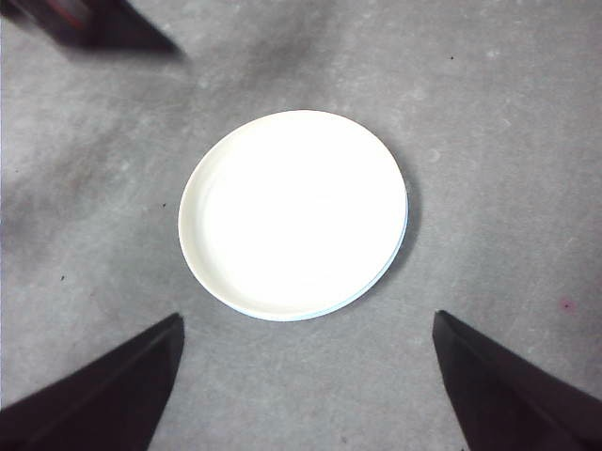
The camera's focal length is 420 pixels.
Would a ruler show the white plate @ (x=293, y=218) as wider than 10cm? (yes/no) Yes.
